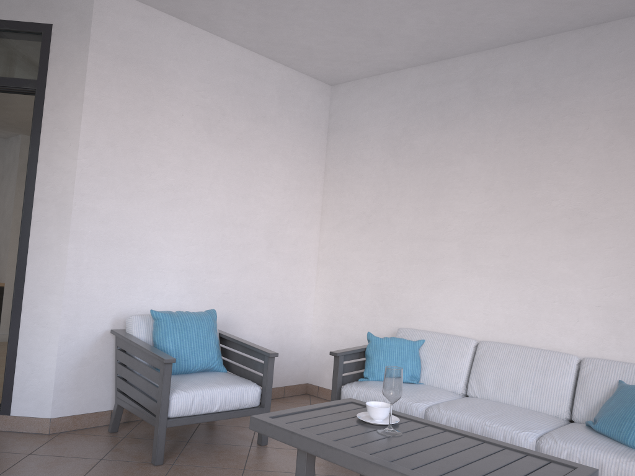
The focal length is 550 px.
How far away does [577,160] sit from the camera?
3.61 m

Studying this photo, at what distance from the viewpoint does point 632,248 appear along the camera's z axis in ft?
11.0

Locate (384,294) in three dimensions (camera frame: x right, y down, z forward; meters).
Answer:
(0.56, 0.47, 4.57)

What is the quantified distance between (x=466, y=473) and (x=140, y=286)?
8.62ft

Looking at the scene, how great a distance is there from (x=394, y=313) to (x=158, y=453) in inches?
85.2

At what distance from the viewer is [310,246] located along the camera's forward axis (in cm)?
506

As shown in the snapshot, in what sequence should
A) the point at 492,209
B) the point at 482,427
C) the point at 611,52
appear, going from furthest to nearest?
the point at 492,209 > the point at 611,52 > the point at 482,427

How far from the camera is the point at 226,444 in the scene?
11.5ft

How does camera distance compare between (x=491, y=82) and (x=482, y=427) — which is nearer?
(x=482, y=427)

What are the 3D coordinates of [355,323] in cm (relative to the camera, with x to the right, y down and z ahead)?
(32, 74, 476)

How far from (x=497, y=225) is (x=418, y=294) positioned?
0.83m

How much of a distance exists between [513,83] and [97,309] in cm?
329

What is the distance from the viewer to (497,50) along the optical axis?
13.4 feet

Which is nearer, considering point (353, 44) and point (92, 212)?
point (92, 212)

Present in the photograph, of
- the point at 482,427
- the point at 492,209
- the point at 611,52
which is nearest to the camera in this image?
the point at 482,427

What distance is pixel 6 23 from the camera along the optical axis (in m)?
3.55

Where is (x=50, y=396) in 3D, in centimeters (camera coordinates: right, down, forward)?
(-167, 99, 343)

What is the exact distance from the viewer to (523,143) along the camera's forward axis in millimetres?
3879

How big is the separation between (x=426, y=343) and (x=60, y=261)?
8.36 feet

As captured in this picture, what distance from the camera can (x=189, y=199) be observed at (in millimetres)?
4122

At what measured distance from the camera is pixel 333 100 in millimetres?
5189

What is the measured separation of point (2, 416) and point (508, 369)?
3.19 m

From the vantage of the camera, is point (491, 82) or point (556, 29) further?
point (491, 82)
